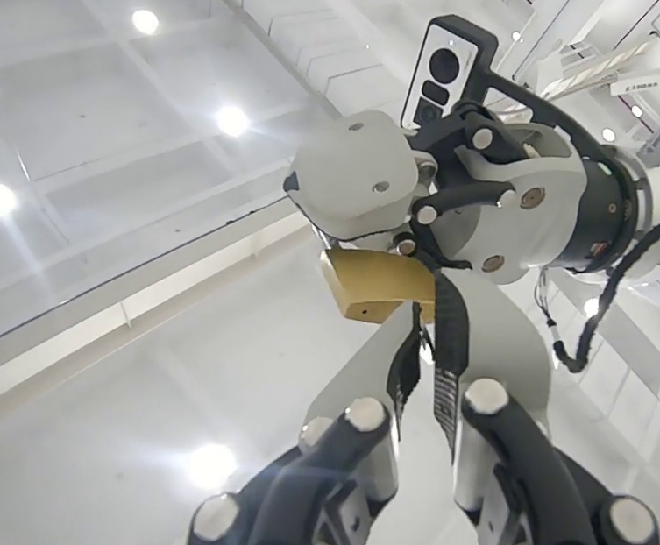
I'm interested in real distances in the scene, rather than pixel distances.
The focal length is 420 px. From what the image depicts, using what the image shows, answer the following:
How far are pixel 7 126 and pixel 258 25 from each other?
2.348m

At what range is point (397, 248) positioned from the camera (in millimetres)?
204

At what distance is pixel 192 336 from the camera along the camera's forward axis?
9.236 feet

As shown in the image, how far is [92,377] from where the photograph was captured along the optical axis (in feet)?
8.509

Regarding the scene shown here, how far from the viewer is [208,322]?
113.68 inches

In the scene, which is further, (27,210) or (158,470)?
(27,210)

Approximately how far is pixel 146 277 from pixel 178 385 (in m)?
0.671

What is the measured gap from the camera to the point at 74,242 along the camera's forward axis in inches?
116.60

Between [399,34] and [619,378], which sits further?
[399,34]

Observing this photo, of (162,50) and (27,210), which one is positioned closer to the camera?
(27,210)

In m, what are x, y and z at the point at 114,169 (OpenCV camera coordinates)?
(-1.499, -0.735, 3.274)

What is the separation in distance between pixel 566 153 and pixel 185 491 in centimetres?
268.2

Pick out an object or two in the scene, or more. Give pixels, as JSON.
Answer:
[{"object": "key", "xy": [426, 350]}]

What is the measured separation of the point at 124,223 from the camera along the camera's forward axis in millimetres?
3101

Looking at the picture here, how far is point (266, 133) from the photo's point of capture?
12.505 feet

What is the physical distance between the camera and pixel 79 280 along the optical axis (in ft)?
9.227

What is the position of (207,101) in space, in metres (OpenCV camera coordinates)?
(-0.998, -1.447, 3.799)

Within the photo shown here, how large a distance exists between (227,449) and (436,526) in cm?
144.1
